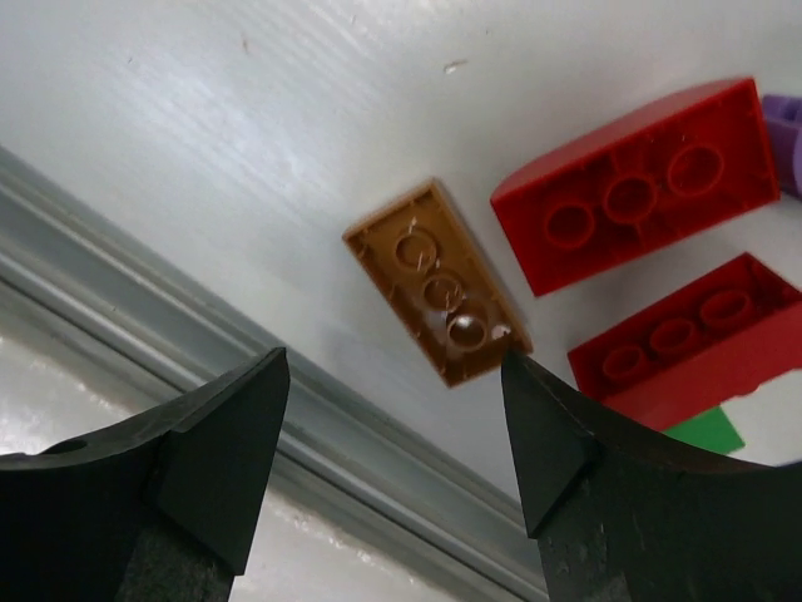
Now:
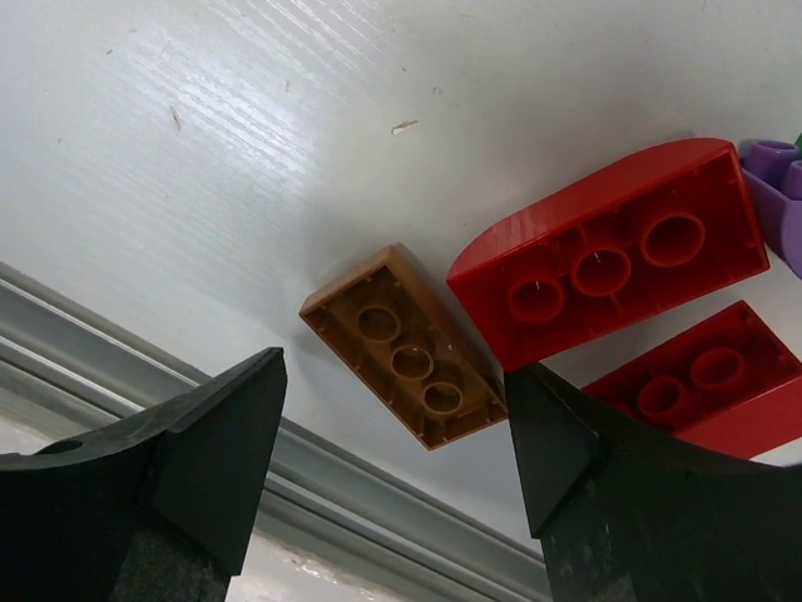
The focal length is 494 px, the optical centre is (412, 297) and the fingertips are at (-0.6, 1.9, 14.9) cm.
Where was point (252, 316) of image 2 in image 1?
[293, 242]
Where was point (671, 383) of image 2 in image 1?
[682, 323]
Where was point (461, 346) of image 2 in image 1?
[491, 278]
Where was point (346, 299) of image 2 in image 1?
[386, 226]
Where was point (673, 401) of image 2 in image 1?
[683, 338]
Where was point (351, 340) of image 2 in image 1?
[385, 272]
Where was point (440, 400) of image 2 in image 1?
[465, 335]
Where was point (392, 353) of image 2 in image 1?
[425, 283]
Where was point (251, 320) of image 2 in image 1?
[291, 247]
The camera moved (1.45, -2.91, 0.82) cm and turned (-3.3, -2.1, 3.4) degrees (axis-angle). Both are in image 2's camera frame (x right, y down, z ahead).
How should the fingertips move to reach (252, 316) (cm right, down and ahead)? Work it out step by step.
In image 1: (293, 242)
Lens distortion: small
Corrected for the turn = (293, 242) rotated by (3.3, 2.1, -3.4) degrees = (307, 220)
Parallax in y = 220 - 316 = -96 px
Pixels from centre = 220 - 297 = -77 px
Depth = (focal length × move down - pixels from centre × move ahead) / parallax = (494 × (-2.91) - (-77) × 0.82) / (-96) = (-1437.54 - (-63.14)) / (-96) = -1374.4 / (-96) = 14.3 cm
Right of the camera = (x - centre x) × depth / focal length = (252 - 412) × 14.3 / 494 = -4.6 cm
Down from the camera = (y - centre y) × depth / focal length = (316 - 297) × 14.3 / 494 = 0.5 cm
From the fingertips = (right, down, depth) - fingertips = (-4.6, 0.5, 14.3) - (-0.6, 1.9, 14.9) = (-4.0, -1.4, -0.6) cm
Between the fingers? maybe
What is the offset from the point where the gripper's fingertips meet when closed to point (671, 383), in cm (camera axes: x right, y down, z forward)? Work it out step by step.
In image 1: (682, 323)
Lens distortion: small
Corrected for the turn = (682, 323) rotated by (3.3, 2.1, -3.4) degrees = (706, 278)
Parallax in y = 278 - 383 = -105 px
Pixels from centre = 278 - 297 = -19 px
Depth = (focal length × move down - pixels from centre × move ahead) / parallax = (494 × (-2.91) - (-19) × 0.82) / (-105) = (-1437.54 - (-15.58)) / (-105) = -1421.96 / (-105) = 13.5 cm
Right of the camera = (x - centre x) × depth / focal length = (671 - 412) × 13.5 / 494 = 7.1 cm
Down from the camera = (y - centre y) × depth / focal length = (383 - 297) × 13.5 / 494 = 2.4 cm
From the fingertips = (right, down, depth) - fingertips = (7.1, 2.4, 13.5) - (-0.6, 1.9, 14.9) = (7.7, 0.5, -1.4) cm
Between the fingers? no
